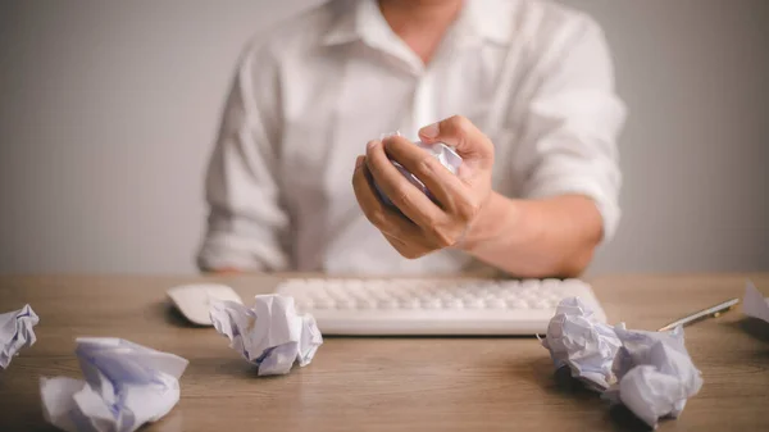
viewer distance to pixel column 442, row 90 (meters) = 1.40
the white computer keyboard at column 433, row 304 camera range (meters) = 0.92
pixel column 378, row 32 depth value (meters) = 1.37
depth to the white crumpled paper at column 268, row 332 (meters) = 0.80
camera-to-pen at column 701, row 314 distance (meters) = 0.94
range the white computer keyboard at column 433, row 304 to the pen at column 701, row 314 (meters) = 0.23
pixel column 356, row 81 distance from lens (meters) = 1.40
